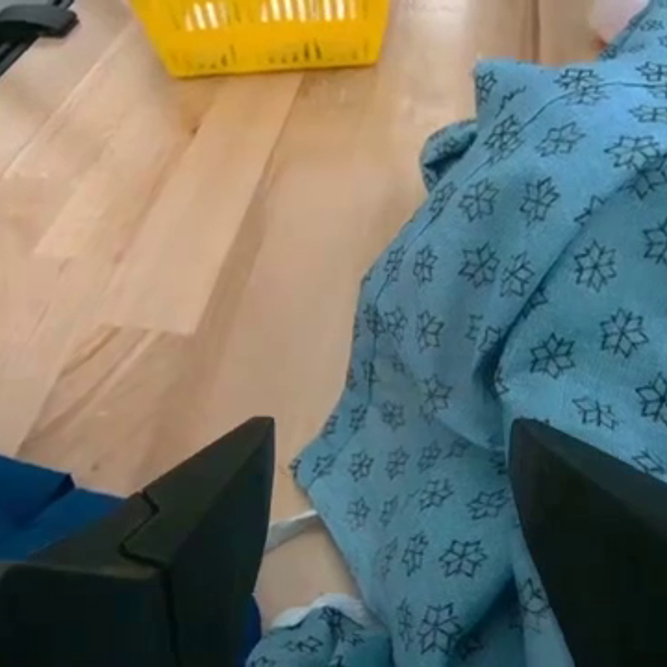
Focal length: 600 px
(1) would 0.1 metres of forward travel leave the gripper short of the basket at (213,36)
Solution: Yes.
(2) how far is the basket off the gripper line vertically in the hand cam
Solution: 0.099 metres up.
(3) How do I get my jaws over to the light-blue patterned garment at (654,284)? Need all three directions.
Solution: 0.046 metres to the right, 0.027 metres up, 0.011 metres forward.
